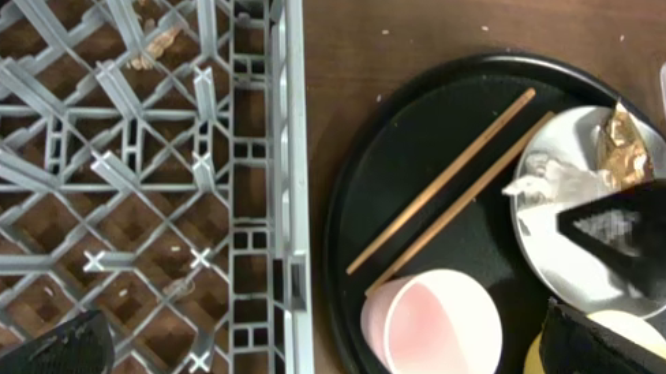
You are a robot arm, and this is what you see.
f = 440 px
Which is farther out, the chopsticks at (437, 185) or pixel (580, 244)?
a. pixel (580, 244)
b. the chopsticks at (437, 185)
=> b
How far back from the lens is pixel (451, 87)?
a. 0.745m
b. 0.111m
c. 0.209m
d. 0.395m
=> d
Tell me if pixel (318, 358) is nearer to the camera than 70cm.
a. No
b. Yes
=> b
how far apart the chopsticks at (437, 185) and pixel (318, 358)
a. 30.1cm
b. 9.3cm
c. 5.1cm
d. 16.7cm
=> d
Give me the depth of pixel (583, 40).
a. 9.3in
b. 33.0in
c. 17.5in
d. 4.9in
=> c
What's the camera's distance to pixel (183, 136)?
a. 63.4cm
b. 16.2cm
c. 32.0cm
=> c
